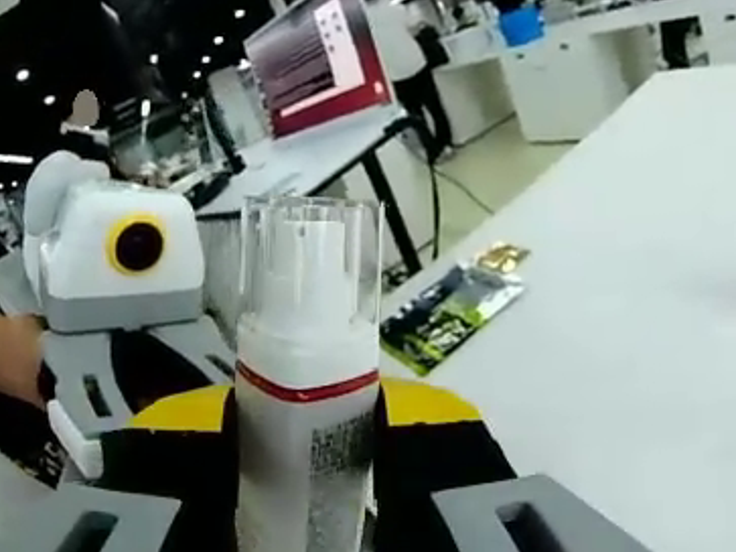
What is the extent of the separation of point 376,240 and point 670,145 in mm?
696

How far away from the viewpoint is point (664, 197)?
450 mm

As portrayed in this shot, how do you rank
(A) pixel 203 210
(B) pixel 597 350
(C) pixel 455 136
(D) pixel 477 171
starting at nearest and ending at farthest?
(B) pixel 597 350 → (A) pixel 203 210 → (D) pixel 477 171 → (C) pixel 455 136

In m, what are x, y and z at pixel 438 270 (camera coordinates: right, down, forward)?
(0.092, -0.005, 0.552)

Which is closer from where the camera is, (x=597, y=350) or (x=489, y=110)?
(x=597, y=350)

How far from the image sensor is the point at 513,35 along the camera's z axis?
266.3 cm

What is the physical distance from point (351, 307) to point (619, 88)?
10.450 feet

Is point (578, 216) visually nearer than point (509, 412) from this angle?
No

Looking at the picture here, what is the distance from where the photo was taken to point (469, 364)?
1.270 ft

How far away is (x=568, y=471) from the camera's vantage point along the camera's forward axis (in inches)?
9.75

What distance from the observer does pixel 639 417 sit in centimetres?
25.2

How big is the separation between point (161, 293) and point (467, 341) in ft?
1.022

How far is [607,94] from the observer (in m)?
2.354

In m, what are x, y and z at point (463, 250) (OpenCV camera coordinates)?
(0.129, -0.031, 0.573)

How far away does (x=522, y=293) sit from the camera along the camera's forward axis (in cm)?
44.2

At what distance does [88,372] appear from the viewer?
142 mm

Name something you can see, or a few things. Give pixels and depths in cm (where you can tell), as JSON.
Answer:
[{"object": "pump bottle", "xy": [305, 410], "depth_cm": 9.2}, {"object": "sachet", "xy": [453, 305], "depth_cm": 47.4}, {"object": "table", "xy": [666, 390]}]

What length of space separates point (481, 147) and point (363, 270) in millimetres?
3798
